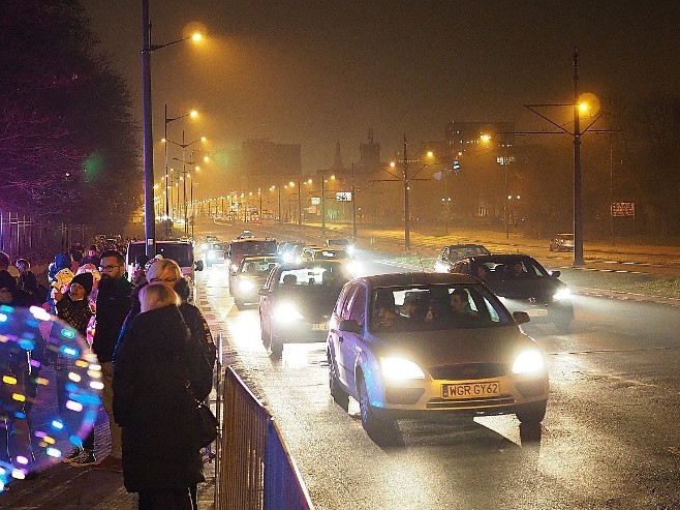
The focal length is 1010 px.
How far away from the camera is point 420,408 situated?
972cm

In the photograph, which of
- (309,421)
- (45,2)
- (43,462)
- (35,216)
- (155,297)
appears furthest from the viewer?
(35,216)

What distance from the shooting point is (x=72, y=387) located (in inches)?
412

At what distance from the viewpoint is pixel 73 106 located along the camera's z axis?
5625cm

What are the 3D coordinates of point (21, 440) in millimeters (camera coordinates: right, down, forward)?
(-2733, 1585, 8614)

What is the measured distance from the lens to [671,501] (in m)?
7.54

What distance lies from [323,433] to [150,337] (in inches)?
199

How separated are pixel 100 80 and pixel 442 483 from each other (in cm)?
5882

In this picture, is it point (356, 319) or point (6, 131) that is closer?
point (356, 319)

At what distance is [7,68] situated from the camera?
33.2 m

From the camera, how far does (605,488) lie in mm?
7980

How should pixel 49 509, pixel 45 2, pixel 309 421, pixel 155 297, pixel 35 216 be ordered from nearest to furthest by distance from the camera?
1. pixel 155 297
2. pixel 49 509
3. pixel 309 421
4. pixel 45 2
5. pixel 35 216

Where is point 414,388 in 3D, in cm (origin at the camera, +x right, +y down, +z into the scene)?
(72, 129, 977)

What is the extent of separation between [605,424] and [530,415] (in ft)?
3.88

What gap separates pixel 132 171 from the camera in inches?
3127

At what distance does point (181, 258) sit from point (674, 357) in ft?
76.6

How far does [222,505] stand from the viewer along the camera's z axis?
6874 mm

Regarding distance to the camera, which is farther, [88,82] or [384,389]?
[88,82]

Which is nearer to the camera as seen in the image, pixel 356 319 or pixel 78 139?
pixel 356 319

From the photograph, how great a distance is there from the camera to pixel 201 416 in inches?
234

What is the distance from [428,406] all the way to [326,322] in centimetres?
917

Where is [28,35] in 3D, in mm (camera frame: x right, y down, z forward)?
(-10381, -7298, 33270)

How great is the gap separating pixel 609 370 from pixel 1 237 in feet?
88.0
